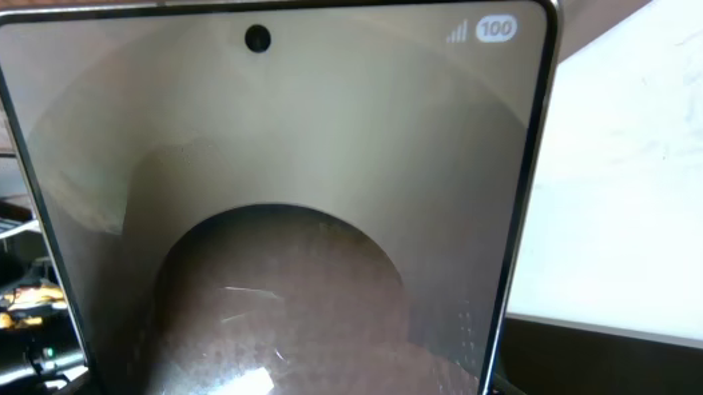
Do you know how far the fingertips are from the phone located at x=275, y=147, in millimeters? 55mm in a straight line.
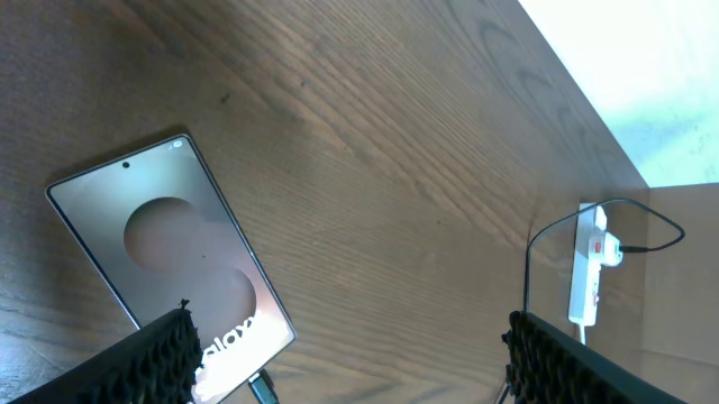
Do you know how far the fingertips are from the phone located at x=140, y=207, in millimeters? 170mm in a straight line.
